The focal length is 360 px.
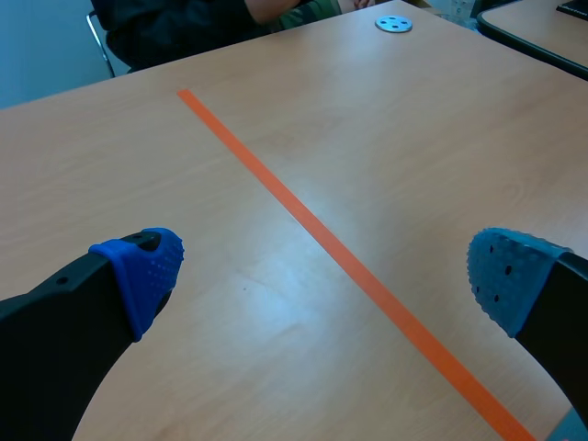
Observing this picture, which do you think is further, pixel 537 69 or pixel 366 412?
pixel 537 69

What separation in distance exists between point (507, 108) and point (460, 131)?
4.40 inches

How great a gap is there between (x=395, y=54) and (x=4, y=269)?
64.5cm

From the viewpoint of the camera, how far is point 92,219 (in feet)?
1.247

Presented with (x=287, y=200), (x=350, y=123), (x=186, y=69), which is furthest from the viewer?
(x=186, y=69)

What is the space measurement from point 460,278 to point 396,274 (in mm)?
63

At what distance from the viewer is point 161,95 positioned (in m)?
0.527

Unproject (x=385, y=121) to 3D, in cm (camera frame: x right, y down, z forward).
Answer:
(12.5, -15.0, 51.1)

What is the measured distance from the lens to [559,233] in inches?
15.36

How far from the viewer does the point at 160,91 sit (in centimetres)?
53.3

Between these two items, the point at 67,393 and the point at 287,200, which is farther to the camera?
the point at 287,200

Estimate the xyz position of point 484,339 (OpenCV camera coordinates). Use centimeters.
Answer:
(16.4, 9.8, 31.3)

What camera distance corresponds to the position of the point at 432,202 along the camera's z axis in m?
0.412

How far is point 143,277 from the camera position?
0.307 ft

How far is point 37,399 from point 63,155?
460 mm

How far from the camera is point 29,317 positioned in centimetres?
6.4

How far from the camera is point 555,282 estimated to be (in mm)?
81

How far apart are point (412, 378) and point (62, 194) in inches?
15.95

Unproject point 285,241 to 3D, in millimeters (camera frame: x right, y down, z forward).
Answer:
(-12, 14, 372)

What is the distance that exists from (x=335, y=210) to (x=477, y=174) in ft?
0.645

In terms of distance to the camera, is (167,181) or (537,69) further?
(537,69)

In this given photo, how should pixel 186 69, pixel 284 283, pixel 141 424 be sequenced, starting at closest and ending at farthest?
1. pixel 141 424
2. pixel 284 283
3. pixel 186 69

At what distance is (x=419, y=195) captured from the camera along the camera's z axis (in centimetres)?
41.9
